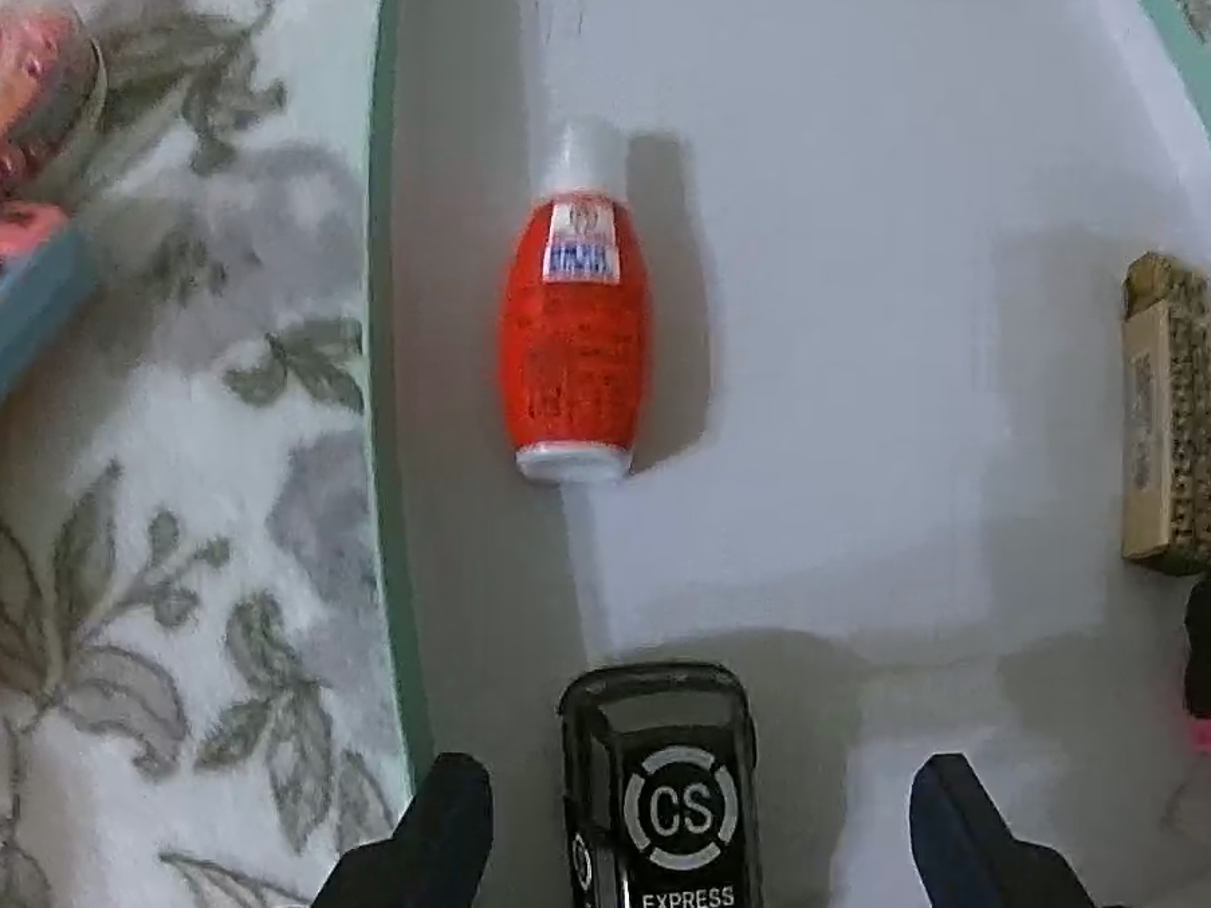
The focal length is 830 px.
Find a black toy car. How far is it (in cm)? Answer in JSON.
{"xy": [657, 741], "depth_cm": 12.3}
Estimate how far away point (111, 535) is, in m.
0.138
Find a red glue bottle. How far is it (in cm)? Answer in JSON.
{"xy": [575, 317], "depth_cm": 13.9}
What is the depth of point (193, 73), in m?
0.156
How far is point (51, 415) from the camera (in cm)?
13.8
